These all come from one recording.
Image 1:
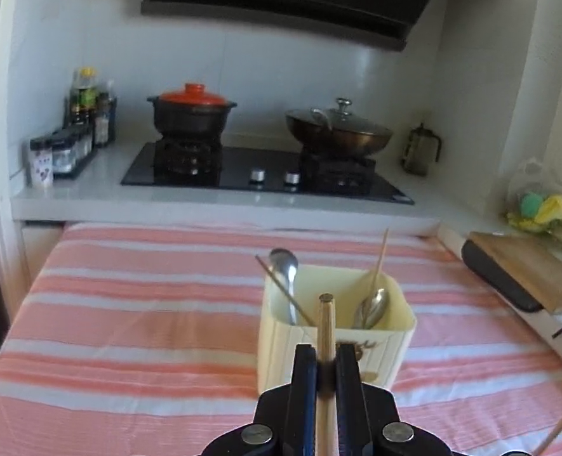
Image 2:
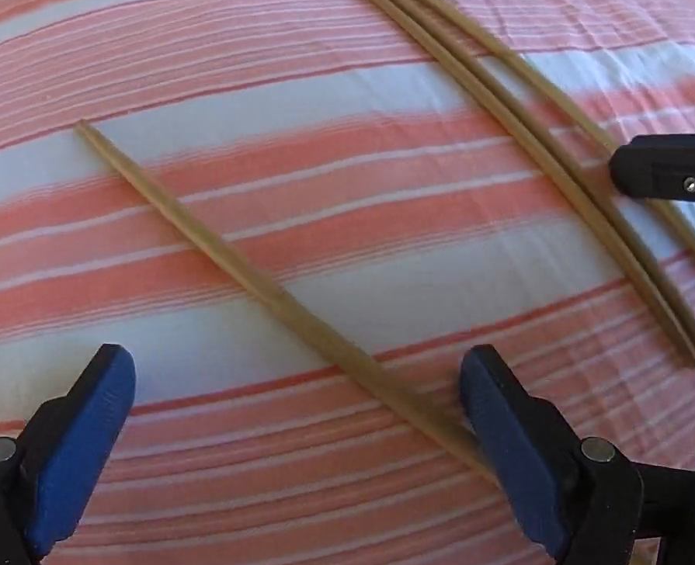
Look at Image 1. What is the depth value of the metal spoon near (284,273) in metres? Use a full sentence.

The camera's distance to the metal spoon near (284,273) comes out to 0.468 m.

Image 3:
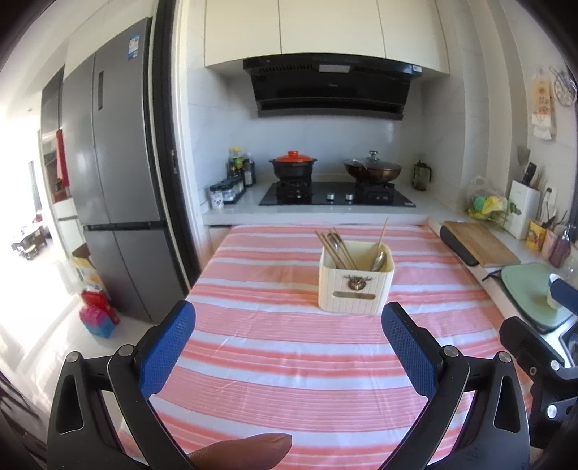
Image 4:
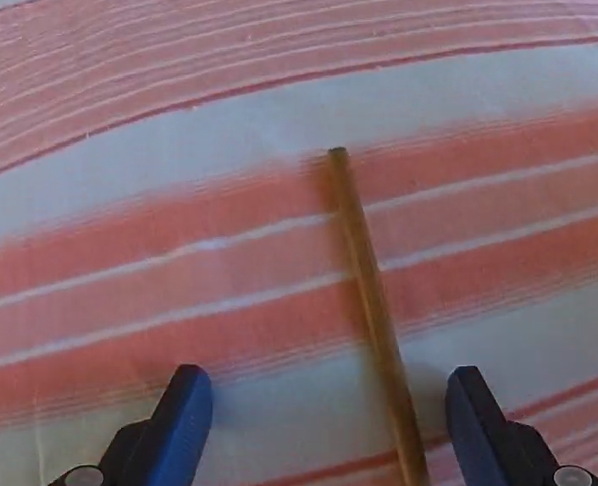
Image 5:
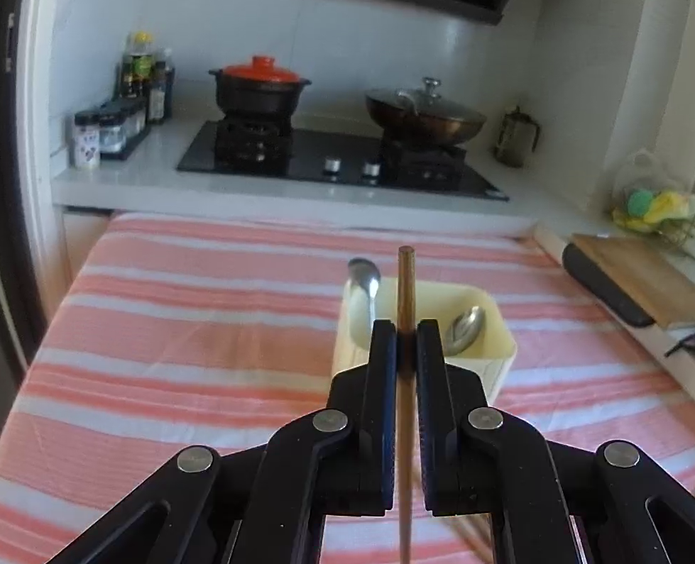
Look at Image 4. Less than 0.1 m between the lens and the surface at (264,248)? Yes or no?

no

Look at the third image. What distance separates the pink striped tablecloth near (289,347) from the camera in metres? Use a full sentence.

Relative to the camera, the pink striped tablecloth near (289,347) sits at a depth of 0.411 m.

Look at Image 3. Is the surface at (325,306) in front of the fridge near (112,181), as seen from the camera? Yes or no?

yes

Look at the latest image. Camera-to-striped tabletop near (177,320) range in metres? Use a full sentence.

The range from the camera to the striped tabletop near (177,320) is 0.530 m.

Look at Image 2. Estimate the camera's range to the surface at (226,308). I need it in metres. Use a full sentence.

From the lens, the surface at (226,308) is about 0.127 m away.

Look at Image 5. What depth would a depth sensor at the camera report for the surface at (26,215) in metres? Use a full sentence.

From where the picture was taken, the surface at (26,215) is about 0.643 m away.

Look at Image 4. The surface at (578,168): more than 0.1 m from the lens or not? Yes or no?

yes

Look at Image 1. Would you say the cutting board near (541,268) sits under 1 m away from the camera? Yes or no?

yes

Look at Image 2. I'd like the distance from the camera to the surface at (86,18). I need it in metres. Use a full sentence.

The z-distance from the camera to the surface at (86,18) is 0.180 m.

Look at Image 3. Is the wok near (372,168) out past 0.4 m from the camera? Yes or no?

yes

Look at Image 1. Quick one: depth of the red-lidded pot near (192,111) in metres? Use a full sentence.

The red-lidded pot near (192,111) sits 0.949 m from the camera.

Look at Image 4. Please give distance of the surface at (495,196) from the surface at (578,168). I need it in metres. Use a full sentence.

The vector from the surface at (495,196) to the surface at (578,168) has a length of 0.031 m.

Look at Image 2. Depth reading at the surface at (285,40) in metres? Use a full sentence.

The camera sees the surface at (285,40) at a depth of 0.175 m.

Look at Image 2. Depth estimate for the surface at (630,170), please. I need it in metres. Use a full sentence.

Looking through the camera, the surface at (630,170) is about 0.144 m away.

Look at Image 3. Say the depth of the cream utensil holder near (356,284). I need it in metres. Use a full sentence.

The z-distance from the camera to the cream utensil holder near (356,284) is 0.438 m.

